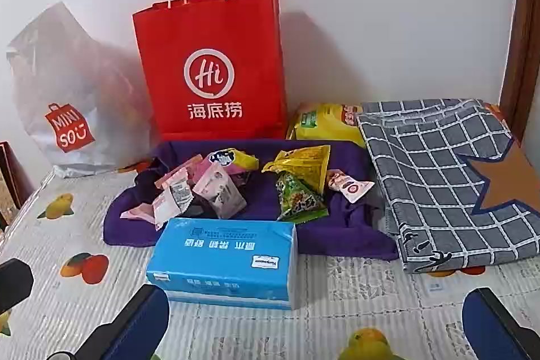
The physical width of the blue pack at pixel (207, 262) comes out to 0.094 meters.
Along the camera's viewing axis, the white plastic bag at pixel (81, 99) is 0.460 meters out.
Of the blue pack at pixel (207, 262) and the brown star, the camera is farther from the brown star.
